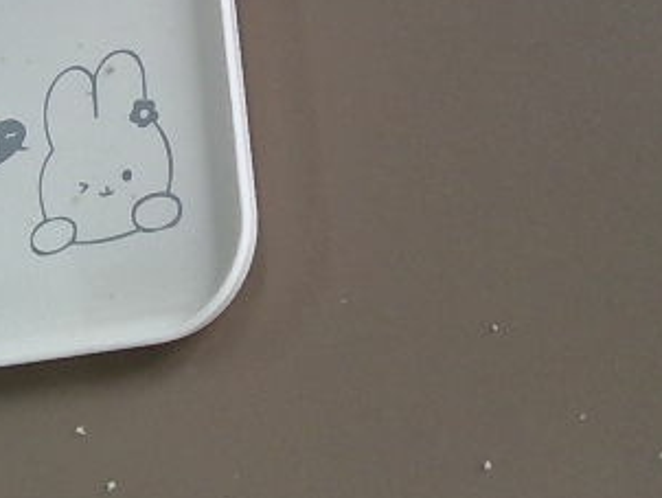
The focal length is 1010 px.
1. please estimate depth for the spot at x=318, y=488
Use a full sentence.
The spot at x=318, y=488 has a depth from the camera of 28.4 centimeters.
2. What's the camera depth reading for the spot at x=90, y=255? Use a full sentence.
The camera depth at the spot at x=90, y=255 is 32.2 centimeters.
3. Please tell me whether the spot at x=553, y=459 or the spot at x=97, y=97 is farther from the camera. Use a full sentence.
As for the spot at x=553, y=459 and the spot at x=97, y=97, the farther away is the spot at x=97, y=97.
